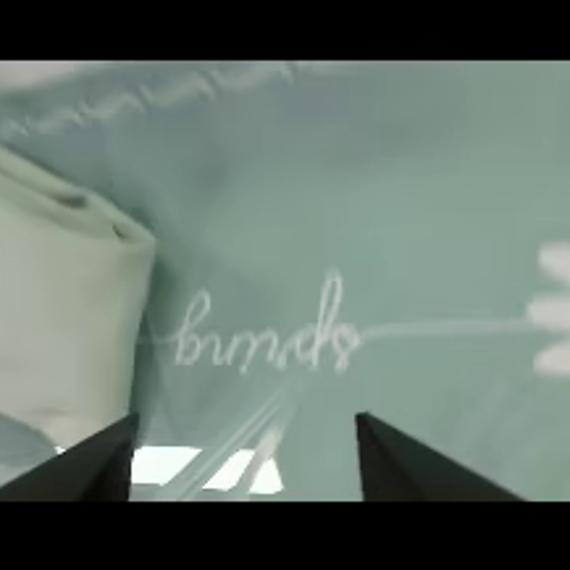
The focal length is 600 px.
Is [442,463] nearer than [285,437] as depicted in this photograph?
Yes

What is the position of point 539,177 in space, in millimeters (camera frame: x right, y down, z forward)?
(87, -37, 216)

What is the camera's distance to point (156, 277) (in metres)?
0.290

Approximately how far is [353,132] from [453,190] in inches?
1.73

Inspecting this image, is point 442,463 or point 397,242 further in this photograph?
point 397,242

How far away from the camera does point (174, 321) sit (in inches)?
11.46

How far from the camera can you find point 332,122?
24.1cm

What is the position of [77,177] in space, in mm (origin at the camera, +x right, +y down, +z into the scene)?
(-102, -53, 293)

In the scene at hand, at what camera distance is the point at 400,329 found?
0.247 m

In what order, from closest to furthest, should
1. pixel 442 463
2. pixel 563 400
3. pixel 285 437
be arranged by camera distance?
pixel 442 463, pixel 563 400, pixel 285 437

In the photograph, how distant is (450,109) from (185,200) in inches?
4.66

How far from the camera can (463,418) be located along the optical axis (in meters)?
0.245

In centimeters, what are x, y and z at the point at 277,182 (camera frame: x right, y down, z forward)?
(-0.3, -4.3, 25.5)

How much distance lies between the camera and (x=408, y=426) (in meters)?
0.256

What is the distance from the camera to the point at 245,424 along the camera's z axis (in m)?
0.289

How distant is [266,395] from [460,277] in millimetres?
104

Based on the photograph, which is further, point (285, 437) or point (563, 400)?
point (285, 437)

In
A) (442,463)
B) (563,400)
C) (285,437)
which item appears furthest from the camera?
(285,437)

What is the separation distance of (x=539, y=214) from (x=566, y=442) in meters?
0.086

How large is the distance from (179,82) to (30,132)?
0.289 ft

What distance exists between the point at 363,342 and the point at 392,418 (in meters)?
0.035

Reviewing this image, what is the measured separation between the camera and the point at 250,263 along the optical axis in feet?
0.880

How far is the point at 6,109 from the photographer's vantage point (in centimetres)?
29.6
